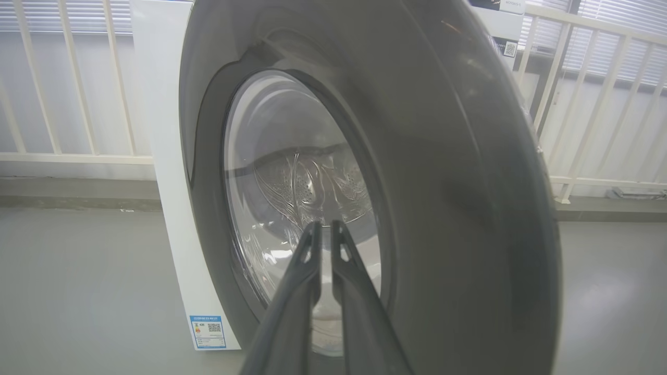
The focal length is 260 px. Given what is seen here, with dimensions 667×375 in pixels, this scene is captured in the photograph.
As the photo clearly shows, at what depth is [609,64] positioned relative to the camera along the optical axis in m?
1.27

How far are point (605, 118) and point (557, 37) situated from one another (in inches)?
23.02

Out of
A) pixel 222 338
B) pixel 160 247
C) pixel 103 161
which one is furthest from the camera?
pixel 103 161

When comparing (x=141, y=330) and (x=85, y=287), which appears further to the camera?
(x=85, y=287)

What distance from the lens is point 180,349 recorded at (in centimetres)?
63.2

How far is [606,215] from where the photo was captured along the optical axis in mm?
1514

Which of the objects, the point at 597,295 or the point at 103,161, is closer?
the point at 597,295

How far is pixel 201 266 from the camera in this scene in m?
0.51

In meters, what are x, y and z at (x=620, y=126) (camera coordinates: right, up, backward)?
(1.693, 0.440, -1.423)

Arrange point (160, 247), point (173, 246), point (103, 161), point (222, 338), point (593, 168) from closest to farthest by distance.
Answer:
point (173, 246), point (222, 338), point (160, 247), point (103, 161), point (593, 168)

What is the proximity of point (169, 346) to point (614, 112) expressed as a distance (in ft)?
7.63

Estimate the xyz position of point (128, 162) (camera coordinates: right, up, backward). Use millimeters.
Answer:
(-1067, 200, -1316)

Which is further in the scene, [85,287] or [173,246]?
[85,287]

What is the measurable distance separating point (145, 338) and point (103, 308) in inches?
8.02

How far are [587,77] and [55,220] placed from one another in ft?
9.13

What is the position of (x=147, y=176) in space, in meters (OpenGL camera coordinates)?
(-1.062, 0.142, -1.454)

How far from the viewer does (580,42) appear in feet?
3.99

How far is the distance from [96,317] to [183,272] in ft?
1.49

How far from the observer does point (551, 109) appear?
1.38m

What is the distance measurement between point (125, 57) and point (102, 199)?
0.70 m

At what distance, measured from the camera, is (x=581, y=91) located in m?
1.33

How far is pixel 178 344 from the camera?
0.65 m

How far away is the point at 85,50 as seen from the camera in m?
1.10
